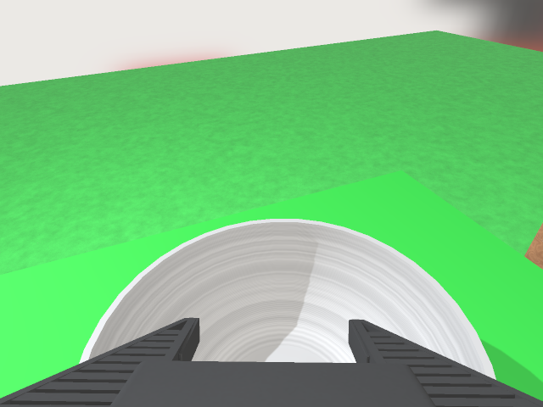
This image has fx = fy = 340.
The camera sees pixel (407, 118) at a depth of 259.4 cm.
Seen from the camera, pixel (475, 270) lies at a depth of 22.7 cm.
The direct distance between pixel (512, 162) and the bowl near (288, 297) works out to 231.6 cm.
From where the picture was taken, pixel (81, 231) is about 164.0 cm away.
The camera's distance to the bowl near (288, 297) comes out to 19.6 cm.
The additional distance from the camera to pixel (15, 293), beyond pixel (494, 368), is 5.1 cm.
Pixel (512, 162) lies at roughly 201.3 cm from the camera.
